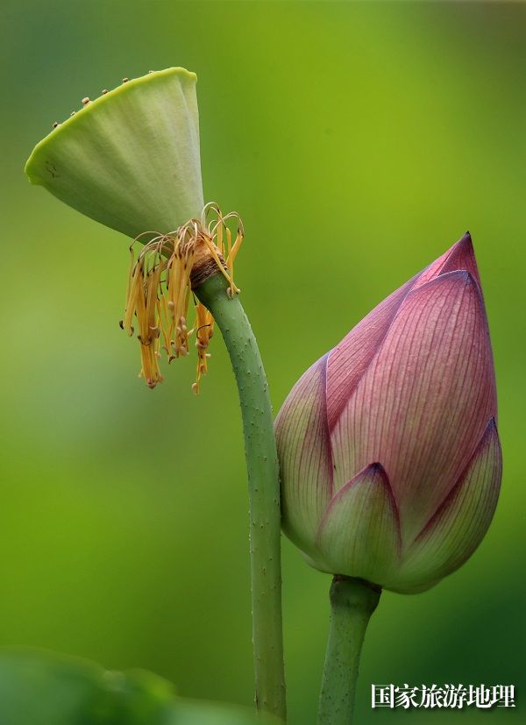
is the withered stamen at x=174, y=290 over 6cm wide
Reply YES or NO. NO
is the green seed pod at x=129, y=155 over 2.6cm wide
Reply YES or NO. YES
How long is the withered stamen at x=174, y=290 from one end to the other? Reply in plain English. Around 5.6cm, longest side.
